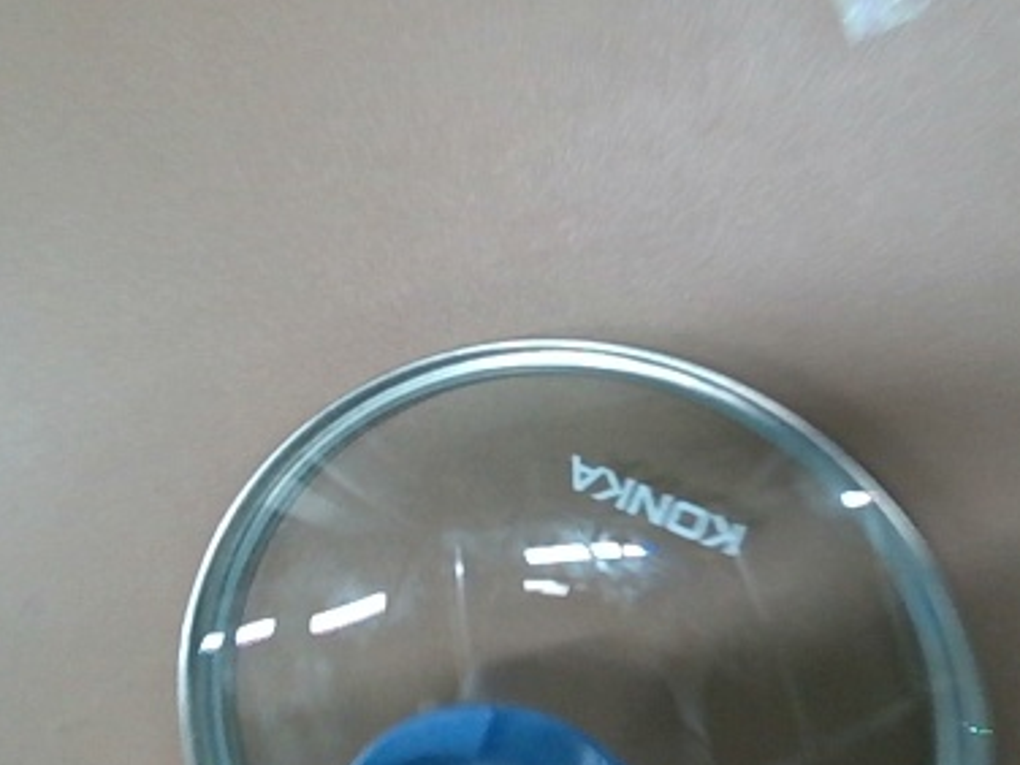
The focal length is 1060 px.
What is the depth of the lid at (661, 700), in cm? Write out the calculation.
True span: about 17.5 cm
Edges: (182, 696), (982, 704)
Apparent span = sqrt((982 - 182)^2 + (704 - 696)^2) = 800 px
Depth = focal length * true span / apparent span = 1060 * 17.5 / 800 = 23.2 cm
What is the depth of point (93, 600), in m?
0.245
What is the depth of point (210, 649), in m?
0.239
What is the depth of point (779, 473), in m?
0.210
